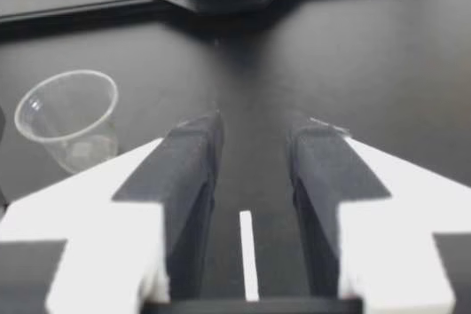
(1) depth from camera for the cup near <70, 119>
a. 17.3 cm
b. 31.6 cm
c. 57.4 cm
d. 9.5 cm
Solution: c.
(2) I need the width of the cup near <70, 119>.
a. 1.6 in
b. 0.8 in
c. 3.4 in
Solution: c.
